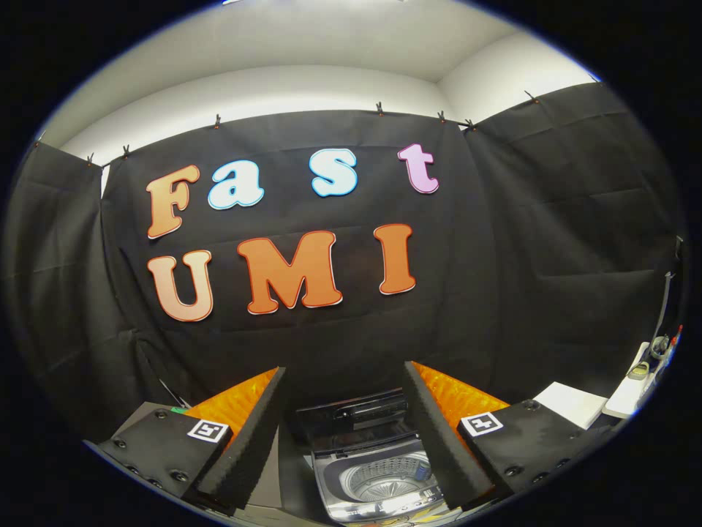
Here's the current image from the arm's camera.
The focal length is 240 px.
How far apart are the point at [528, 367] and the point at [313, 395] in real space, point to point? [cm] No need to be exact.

It's about 114cm.

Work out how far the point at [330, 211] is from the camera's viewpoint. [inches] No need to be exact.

It's 38in away.

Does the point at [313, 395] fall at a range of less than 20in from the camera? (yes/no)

no

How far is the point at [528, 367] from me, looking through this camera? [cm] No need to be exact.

It's 91cm away.

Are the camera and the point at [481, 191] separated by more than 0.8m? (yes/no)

yes

